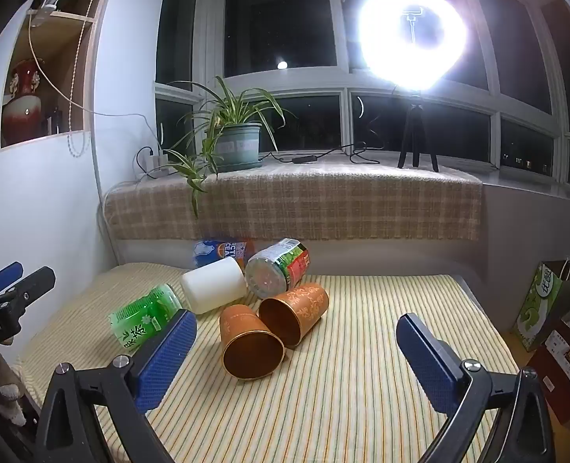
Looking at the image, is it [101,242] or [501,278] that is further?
[101,242]

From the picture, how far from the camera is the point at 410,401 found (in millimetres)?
192

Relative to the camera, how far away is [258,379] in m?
0.25

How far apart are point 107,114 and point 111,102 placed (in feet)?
0.15

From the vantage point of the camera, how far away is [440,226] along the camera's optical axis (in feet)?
1.38

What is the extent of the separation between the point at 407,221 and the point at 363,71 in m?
0.94

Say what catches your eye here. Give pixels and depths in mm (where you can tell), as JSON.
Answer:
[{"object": "striped mat", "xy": [351, 380], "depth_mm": 238}, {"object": "clear labelled cup", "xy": [279, 272]}, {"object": "checked-cloth ledge", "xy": [292, 211], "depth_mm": 466}, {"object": "ring light", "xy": [412, 38]}, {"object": "potted plant", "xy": [233, 144], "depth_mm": 567}]

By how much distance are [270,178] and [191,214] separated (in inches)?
7.76

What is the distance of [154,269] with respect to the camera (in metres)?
0.53

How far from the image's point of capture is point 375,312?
352 mm

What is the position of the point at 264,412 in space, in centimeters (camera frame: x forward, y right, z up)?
(20.6, -2.4, -19.3)

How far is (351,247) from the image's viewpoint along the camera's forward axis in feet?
1.55

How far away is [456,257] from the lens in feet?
1.44

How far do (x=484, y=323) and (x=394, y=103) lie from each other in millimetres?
1109

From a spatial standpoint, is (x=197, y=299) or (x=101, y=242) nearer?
(x=197, y=299)

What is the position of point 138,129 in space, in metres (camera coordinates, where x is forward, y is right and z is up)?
(0.678, -0.509, 0.357)

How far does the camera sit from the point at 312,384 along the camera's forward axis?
0.24 m

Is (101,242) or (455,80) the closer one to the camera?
(101,242)
